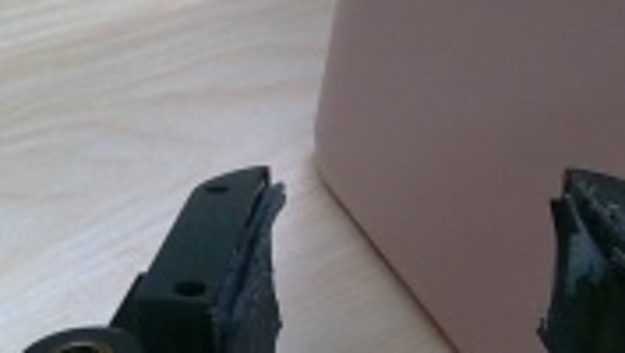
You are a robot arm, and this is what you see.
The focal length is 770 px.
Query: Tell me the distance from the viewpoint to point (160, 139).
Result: About 218 mm from the camera.
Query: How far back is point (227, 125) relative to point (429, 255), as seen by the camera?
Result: My estimate is 39 mm.
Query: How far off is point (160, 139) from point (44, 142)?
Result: Estimated: 31 mm.
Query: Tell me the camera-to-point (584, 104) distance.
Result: It's about 127 mm away.
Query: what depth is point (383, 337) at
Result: It's about 190 mm away.
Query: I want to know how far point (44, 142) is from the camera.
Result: It's 212 mm away.
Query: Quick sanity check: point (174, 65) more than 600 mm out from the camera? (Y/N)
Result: N.
